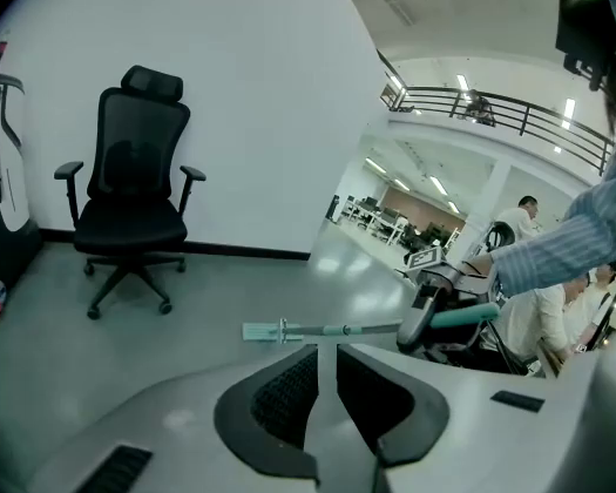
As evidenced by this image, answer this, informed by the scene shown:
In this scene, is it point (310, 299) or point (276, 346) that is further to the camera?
point (310, 299)

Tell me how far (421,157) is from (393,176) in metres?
1.138

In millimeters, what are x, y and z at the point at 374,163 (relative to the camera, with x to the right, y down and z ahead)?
(1826, -2347, 4537)

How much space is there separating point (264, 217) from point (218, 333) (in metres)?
0.996

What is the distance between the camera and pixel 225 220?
1374mm

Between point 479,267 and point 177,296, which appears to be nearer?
point 479,267

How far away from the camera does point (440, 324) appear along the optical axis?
20.6cm

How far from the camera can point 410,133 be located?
9.245ft

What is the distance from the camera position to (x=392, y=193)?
5286mm

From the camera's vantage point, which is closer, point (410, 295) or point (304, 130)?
point (304, 130)

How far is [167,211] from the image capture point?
848mm

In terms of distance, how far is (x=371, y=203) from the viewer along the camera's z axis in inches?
202.35

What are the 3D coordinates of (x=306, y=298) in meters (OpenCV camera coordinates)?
(-0.013, 0.438, 1.444)

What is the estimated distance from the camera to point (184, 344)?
0.711m

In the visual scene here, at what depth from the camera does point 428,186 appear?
4.405 meters

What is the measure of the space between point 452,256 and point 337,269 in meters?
1.667

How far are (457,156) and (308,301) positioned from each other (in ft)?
11.605
